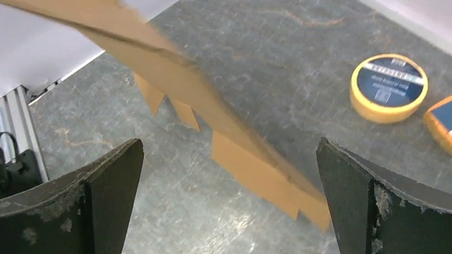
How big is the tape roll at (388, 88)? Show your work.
Actual size ≈ 11.3 cm
Edges: (388, 54), (388, 123)
Apparent size = 123 − 54 = 69 px
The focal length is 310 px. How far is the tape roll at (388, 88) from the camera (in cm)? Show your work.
Distance from the camera = focal length × actual size ÷ apparent size = 310 × 11.3 ÷ 69 = 50.8 cm
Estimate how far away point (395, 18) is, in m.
0.57
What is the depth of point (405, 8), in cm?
56.9
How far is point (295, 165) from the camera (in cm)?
48.5
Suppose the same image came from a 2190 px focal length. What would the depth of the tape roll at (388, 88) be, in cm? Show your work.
Distance from the camera = focal length × actual size ÷ apparent size = 2190 × 11.3 ÷ 69 = 358.7 cm
